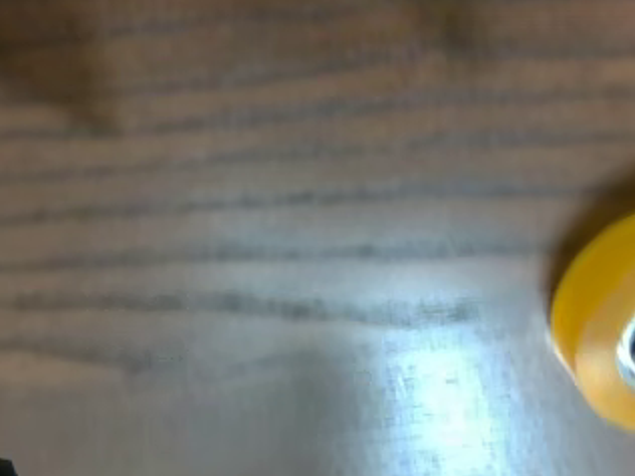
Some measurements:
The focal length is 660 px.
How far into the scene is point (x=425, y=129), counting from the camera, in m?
about 0.152 m

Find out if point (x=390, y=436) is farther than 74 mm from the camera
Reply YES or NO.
YES

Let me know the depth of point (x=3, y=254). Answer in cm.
about 15.8 cm

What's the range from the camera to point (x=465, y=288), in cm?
about 16.8 cm

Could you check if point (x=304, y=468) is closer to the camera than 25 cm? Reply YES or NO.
YES

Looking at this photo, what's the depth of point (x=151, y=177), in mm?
about 153 mm

